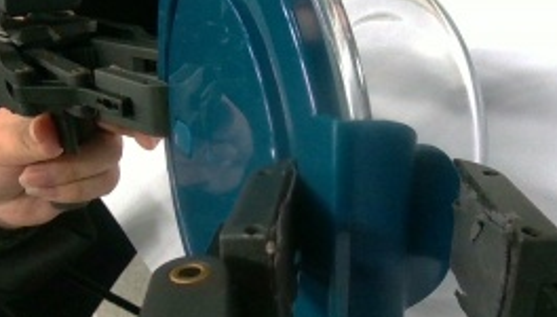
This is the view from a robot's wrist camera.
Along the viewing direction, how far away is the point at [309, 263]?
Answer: About 94 mm from the camera.
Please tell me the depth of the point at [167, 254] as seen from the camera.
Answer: I'd estimate 364 mm.
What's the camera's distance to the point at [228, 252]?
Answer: Somewhere near 70 mm.
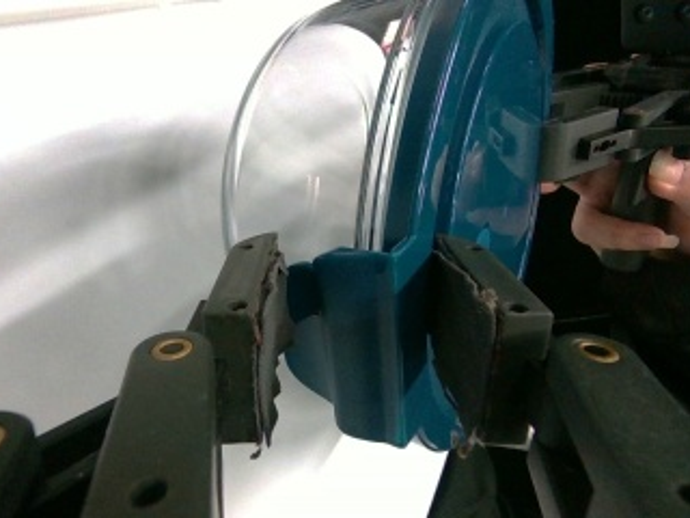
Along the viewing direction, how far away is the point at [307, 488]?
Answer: About 180 mm from the camera.
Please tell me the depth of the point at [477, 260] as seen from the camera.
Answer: I'd estimate 93 mm.
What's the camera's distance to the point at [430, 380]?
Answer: Somewhere near 113 mm.
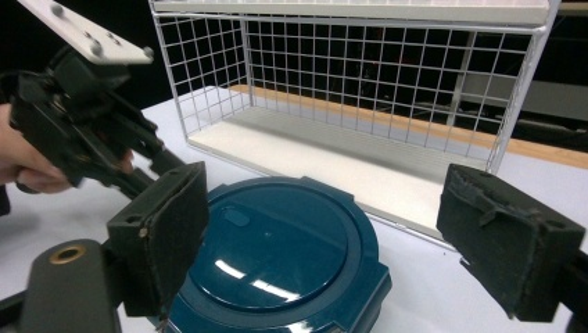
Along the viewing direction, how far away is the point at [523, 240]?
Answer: About 66 mm from the camera.
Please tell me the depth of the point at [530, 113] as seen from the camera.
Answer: I'd estimate 1540 mm.
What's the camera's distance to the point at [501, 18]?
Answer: Somewhere near 185 mm.
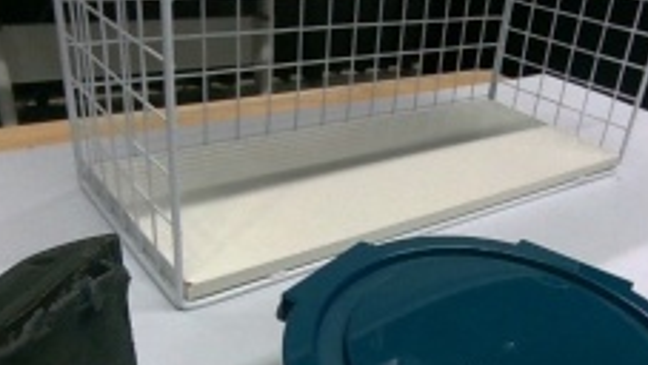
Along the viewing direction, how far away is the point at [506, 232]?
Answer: About 411 mm from the camera.
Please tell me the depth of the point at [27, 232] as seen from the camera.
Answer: I'd estimate 369 mm.
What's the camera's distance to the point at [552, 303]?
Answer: Somewhere near 221 mm.
